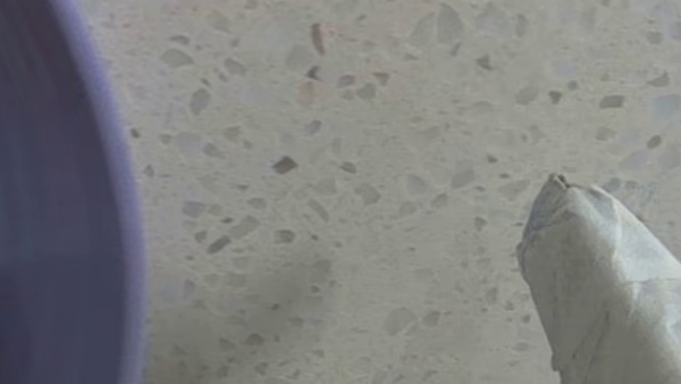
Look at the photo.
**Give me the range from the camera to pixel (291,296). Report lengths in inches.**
Maybe 6.1 in.

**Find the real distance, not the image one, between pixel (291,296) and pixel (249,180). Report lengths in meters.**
approx 0.024 m

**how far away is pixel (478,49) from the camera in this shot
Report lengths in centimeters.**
Around 14.3 cm.

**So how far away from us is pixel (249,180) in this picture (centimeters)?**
I'd say 14.3 cm.

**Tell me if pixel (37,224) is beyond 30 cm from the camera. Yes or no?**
No.

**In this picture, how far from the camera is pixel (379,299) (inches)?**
I'd say 6.2 in.

